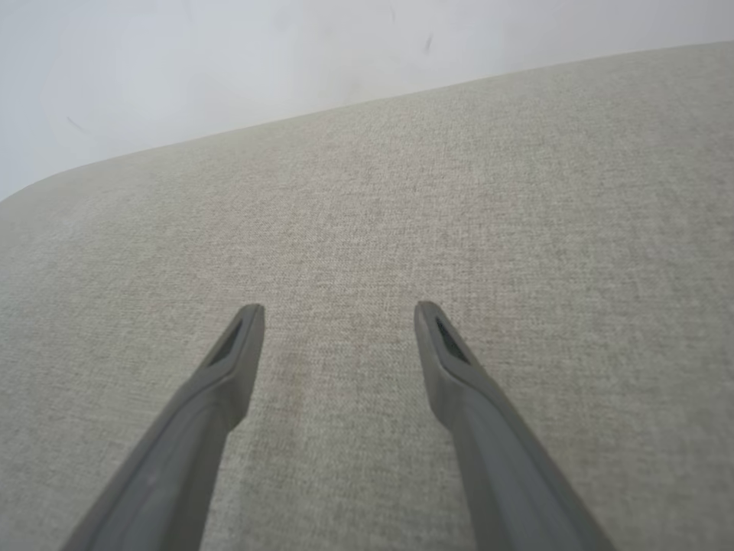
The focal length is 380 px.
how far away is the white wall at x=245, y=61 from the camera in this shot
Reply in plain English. That's 48.8 centimeters.
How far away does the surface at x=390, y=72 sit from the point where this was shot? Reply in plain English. 45.9 centimeters from the camera.
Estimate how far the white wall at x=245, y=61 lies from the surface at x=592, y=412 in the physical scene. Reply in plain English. Roughly 54.6 centimeters.
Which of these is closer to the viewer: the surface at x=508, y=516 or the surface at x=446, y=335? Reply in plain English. Looks like the surface at x=508, y=516.
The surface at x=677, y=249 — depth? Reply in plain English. That's 11.1 centimeters.
